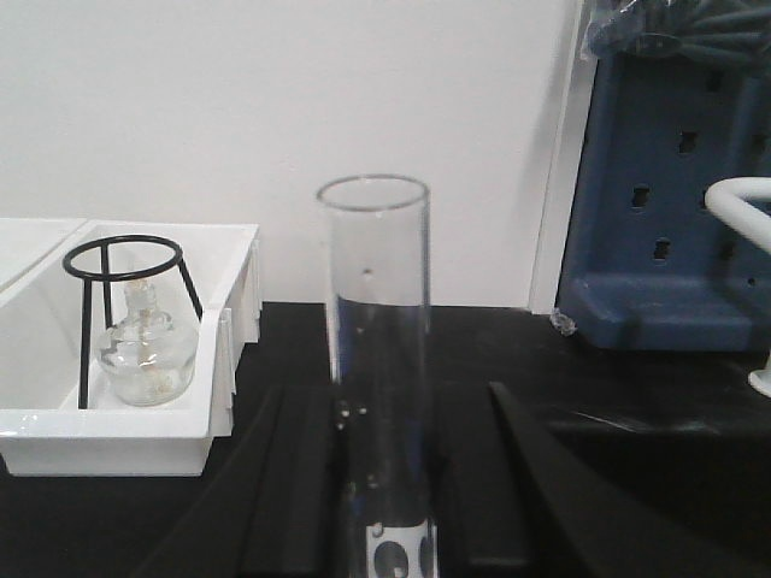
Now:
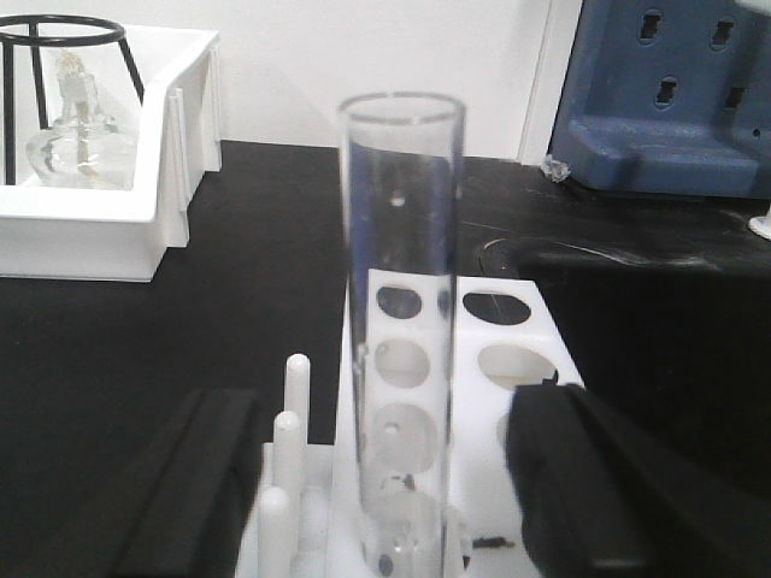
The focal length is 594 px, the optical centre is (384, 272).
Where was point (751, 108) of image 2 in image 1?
[743, 261]
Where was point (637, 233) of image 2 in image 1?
[642, 393]
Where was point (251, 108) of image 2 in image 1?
[285, 274]
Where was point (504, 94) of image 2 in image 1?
[512, 253]
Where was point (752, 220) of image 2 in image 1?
[751, 375]
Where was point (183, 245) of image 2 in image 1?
[228, 433]
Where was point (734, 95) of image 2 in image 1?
[726, 250]
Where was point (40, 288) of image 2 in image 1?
[107, 488]
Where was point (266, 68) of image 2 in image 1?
[298, 241]
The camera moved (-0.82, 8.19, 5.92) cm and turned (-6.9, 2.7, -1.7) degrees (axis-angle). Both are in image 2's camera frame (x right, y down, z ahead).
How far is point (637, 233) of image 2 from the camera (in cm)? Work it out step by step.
Match in image 1: (642, 393)
Lens distortion: small
Without the rotation = (642, 393) rotated by (6.9, -2.7, 1.7) degrees = (603, 325)
Parallax in y = 325 - 233 = 92 px
Pixels from centre = 325 - 272 = 53 px
Depth = (focal length * move down - pixels from centre * move ahead) / parallax = (594 * 8.19 - 53 * 5.92) / 92 = (4864.86 - 313.76) / 92 = 4551.1 / 92 = 49.5 cm
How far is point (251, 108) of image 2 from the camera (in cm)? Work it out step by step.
Match in image 1: (285, 274)
Lens distortion: small
Without the rotation = (285, 274) rotated by (6.9, -2.7, 1.7) degrees = (256, 198)
Parallax in y = 198 - 108 = 90 px
Pixels from centre = 198 - 272 = -74 px
Depth = (focal length * move down - pixels from centre * move ahead) / parallax = (594 * 8.19 - (-74) * 5.92) / 90 = (4864.86 - (-438.08)) / 90 = 5302.94 / 90 = 58.9 cm
